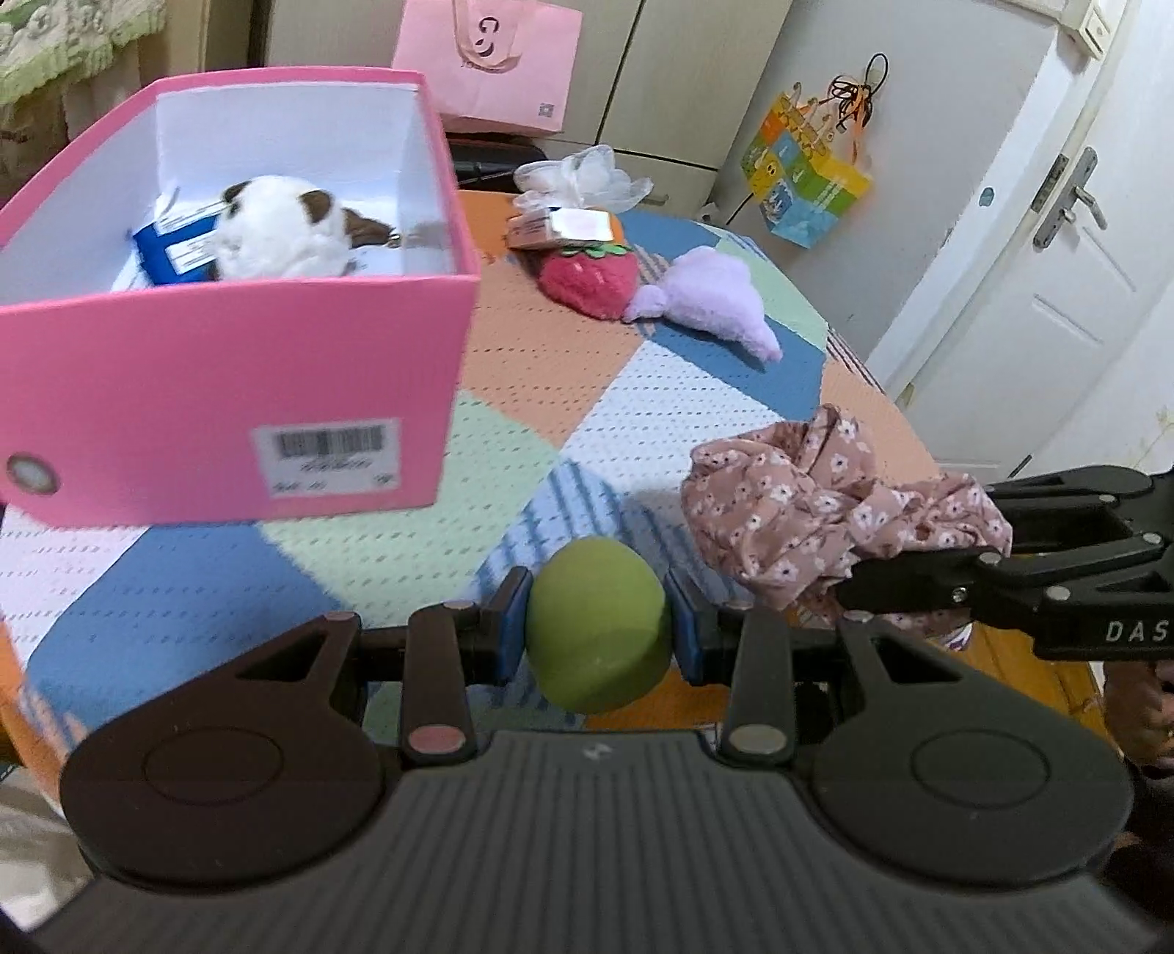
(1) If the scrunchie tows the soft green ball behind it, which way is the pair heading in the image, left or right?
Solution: Right
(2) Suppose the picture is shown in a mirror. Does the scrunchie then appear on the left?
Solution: Yes
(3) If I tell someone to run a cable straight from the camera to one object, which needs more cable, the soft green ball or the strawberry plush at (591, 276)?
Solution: The strawberry plush
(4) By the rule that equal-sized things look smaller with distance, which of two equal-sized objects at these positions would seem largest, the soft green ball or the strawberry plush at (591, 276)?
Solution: The soft green ball
